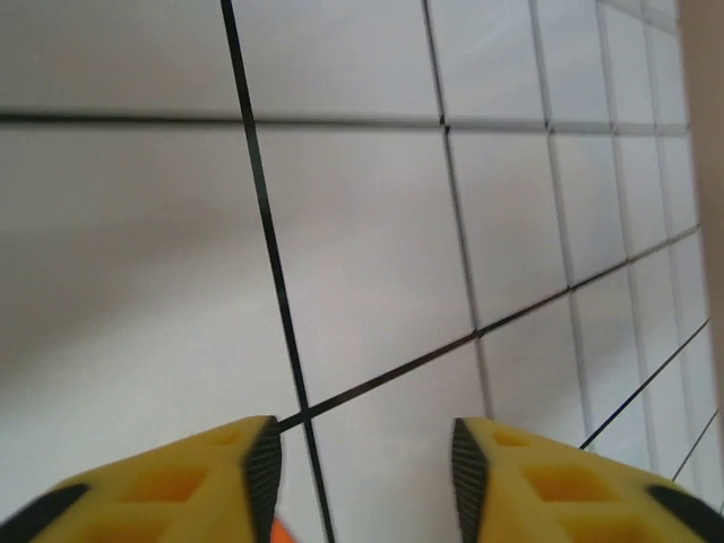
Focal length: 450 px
Q: What depth does the camera see the surface at 301,27 at, in cm? Round it. Just the number.
A: 16
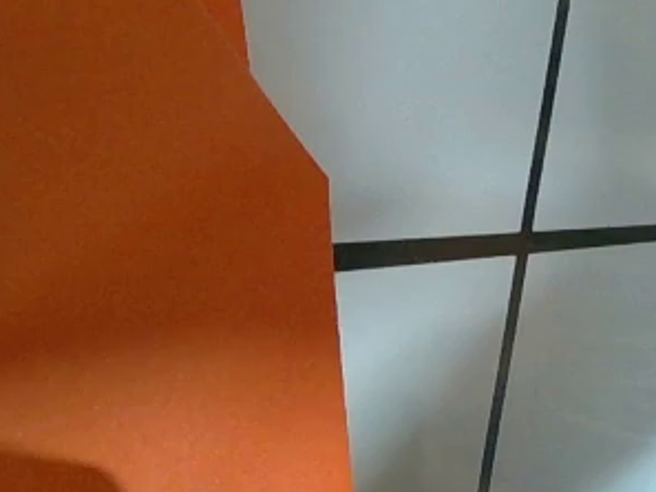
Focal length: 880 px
Q: What depth does the camera see the surface at 96,281 at, in cm? Round it. Just the number.
A: 9
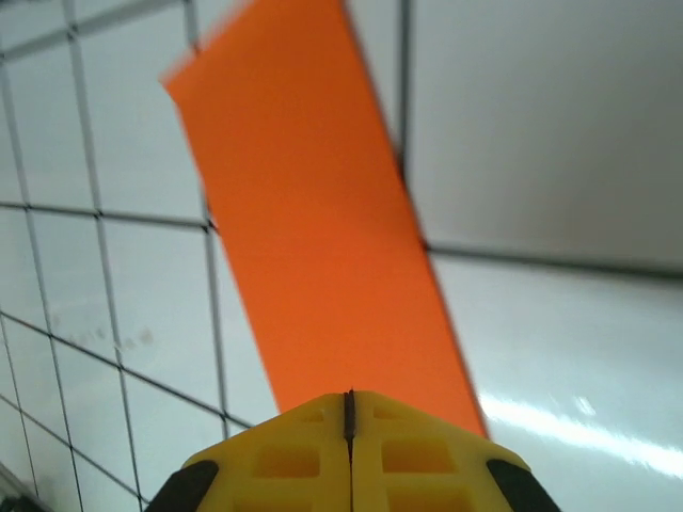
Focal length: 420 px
Q: What depth does the camera see the surface at 564,189 at, in cm? Round it. Just the number.
A: 11
